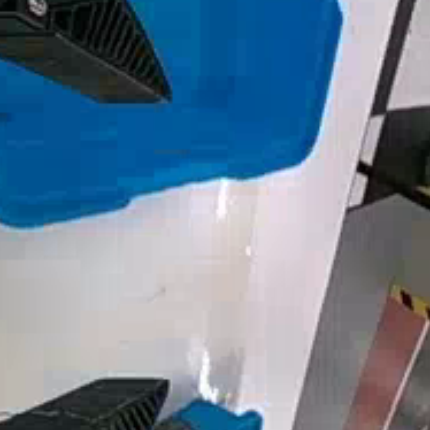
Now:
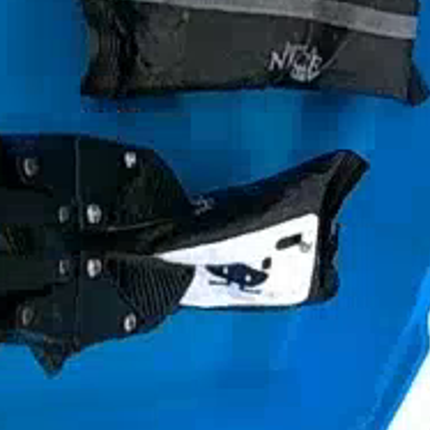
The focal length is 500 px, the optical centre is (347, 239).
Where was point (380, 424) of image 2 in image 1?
[320, 87]
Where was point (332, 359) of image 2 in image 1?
[275, 55]
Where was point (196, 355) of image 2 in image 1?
[175, 73]
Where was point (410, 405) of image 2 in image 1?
[336, 140]
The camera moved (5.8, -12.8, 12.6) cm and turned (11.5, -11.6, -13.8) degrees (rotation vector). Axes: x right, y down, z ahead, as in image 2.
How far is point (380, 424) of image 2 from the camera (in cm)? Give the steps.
Match in image 1: (320, 87)
Lens distortion: small
Corrected for the turn = (320, 87) rotated by (-11.5, 11.6, 13.8) degrees = (445, 200)
Disparity in y = 200 - 424 = -224 px
Pixels from centre = 200 - 239 = -39 px
Depth = (focal length * move down - pixels from centre * move ahead) / disparity = (500 * (-12.8) - (-39) * 12.6) / (-224) = (-6400 - (-491.4)) / (-224) = -5908.6 / (-224) = 26.4 cm
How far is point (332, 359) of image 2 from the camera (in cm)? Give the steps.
Match in image 1: (275, 55)
Lens distortion: small
Corrected for the turn = (275, 55) rotated by (-11.5, 11.6, 13.8) degrees = (409, 163)
Disparity in y = 163 - 359 = -196 px
Pixels from centre = 163 - 239 = -76 px
Depth = (focal length * move down - pixels from centre * move ahead) / disparity = (500 * (-12.8) - (-76) * 12.6) / (-196) = (-6400 - (-957.6)) / (-196) = -5442.4 / (-196) = 27.8 cm
